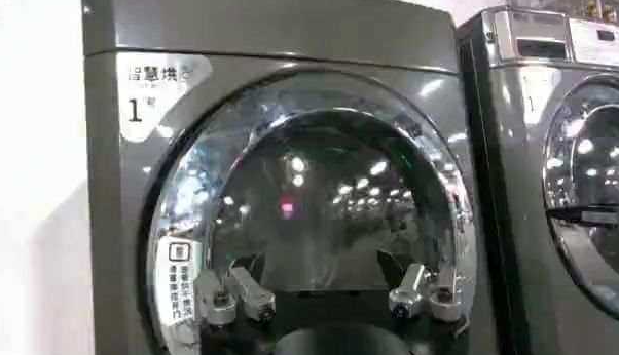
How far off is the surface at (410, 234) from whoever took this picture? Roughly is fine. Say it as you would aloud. fifty-nine centimetres
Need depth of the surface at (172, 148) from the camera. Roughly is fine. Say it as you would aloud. forty-six centimetres
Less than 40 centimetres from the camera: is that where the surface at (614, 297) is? no
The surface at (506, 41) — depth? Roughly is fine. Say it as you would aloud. seventy-two centimetres
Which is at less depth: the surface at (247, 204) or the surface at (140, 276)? the surface at (140, 276)
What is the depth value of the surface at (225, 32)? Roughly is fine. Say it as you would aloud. fifty-one centimetres
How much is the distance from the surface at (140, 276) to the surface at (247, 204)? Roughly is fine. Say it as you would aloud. seventeen centimetres
